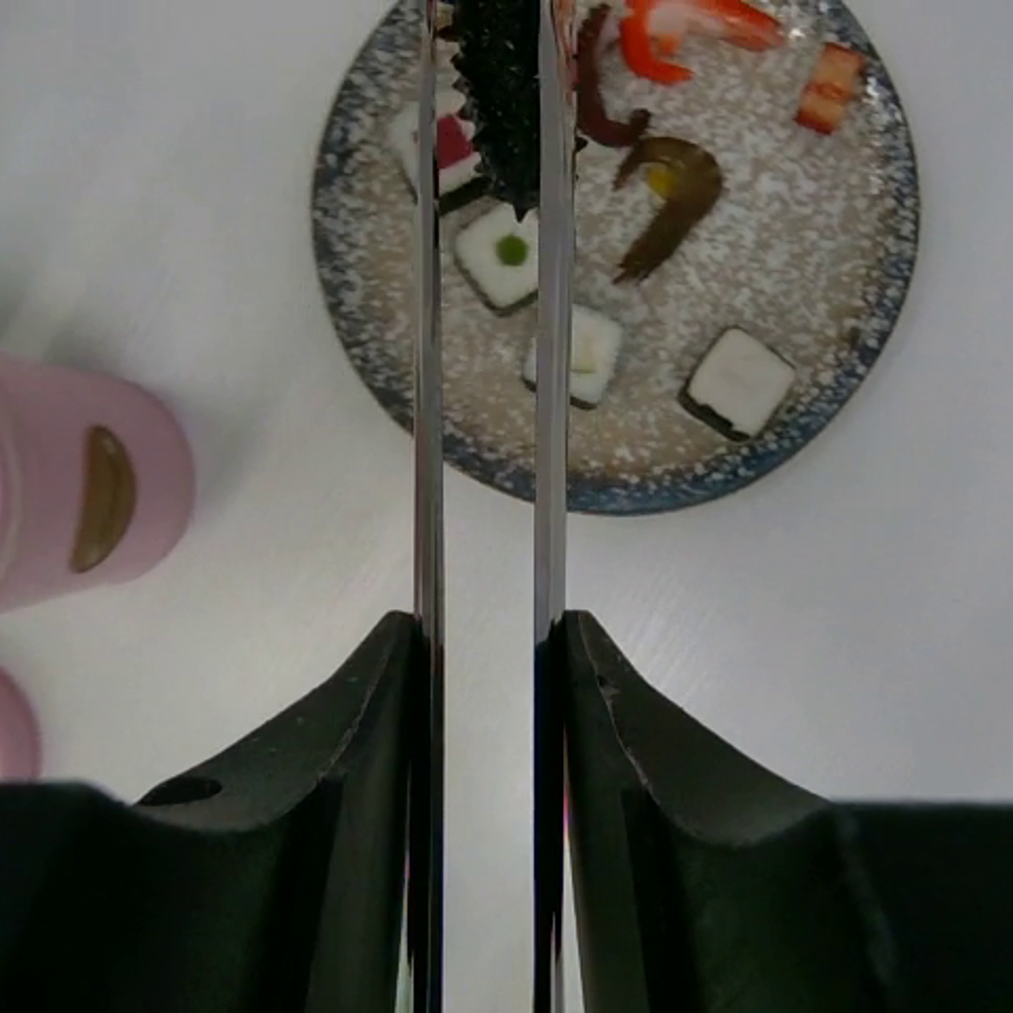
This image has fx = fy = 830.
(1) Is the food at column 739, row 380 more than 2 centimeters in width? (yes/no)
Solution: Yes.
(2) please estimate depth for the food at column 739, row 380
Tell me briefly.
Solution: Roughly 36.7 centimeters from the viewpoint.
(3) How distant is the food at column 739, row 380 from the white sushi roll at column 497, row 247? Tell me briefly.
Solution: They're about 12.3 centimeters apart.
